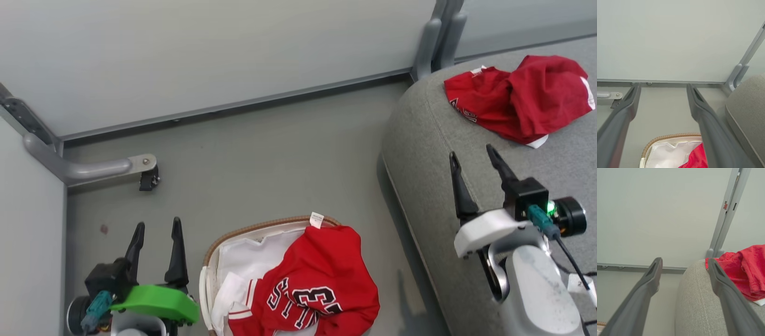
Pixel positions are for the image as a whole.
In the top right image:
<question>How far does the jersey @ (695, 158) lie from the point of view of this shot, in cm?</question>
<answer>39.0 cm</answer>
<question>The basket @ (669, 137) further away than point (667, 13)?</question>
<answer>Nope</answer>
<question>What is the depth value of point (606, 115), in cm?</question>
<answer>51.9 cm</answer>
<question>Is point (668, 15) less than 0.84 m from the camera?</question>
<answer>Yep</answer>
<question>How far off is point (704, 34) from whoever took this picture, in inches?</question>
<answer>23.7 in</answer>
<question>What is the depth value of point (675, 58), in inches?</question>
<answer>25.3 in</answer>
